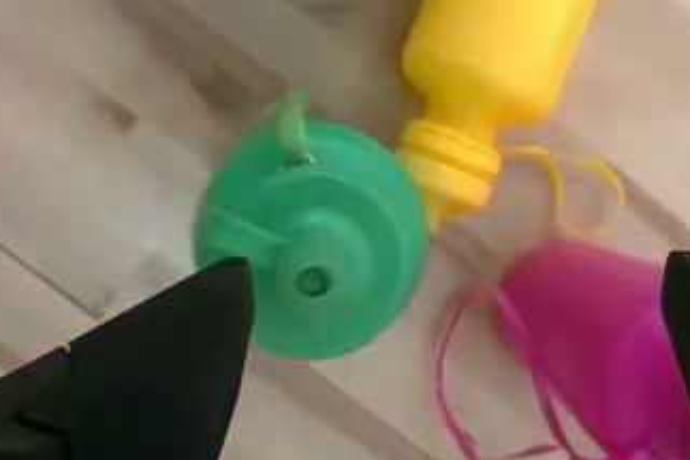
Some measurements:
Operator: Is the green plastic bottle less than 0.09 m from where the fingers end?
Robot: yep
